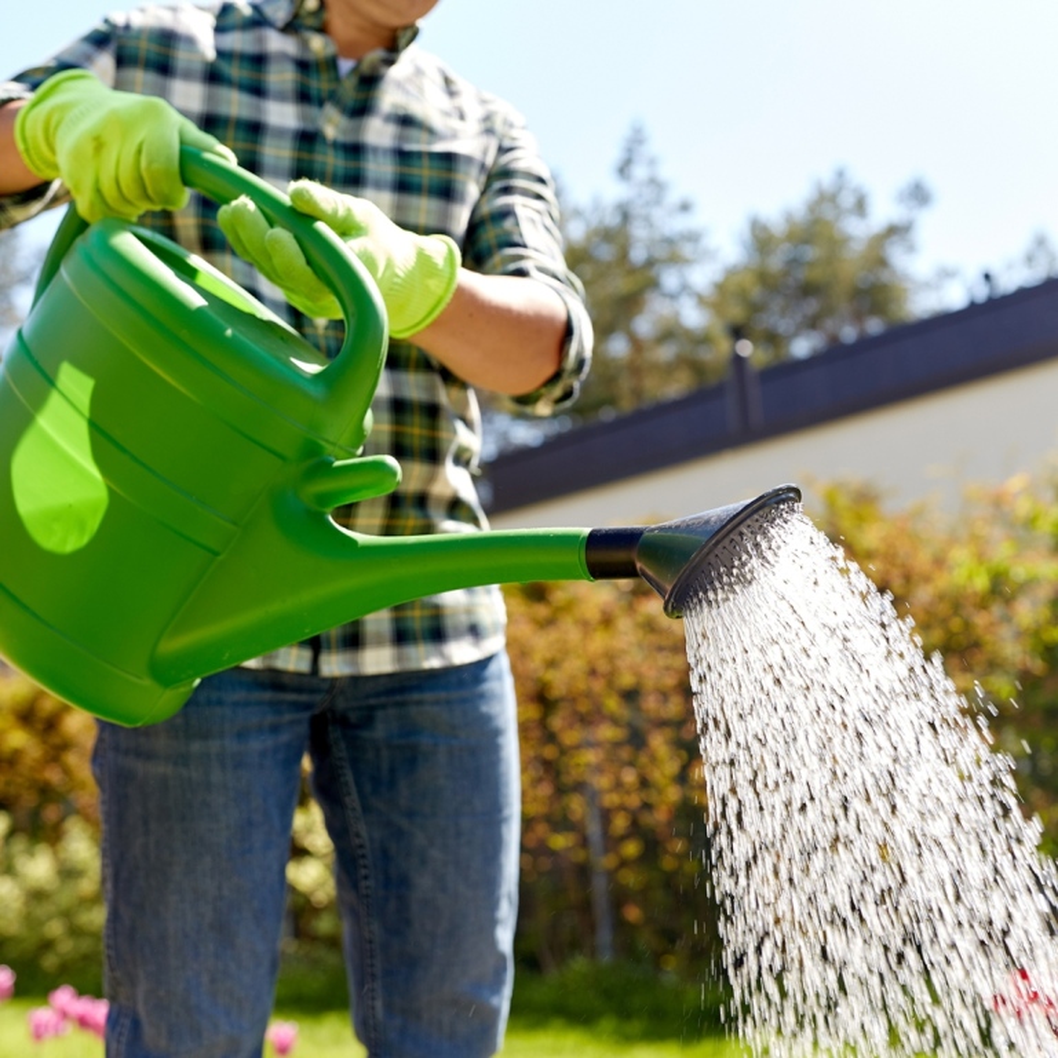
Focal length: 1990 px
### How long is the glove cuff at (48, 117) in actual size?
about 0.09 m

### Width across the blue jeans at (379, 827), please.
about 0.39 m

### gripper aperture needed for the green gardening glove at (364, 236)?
about 0.10 m

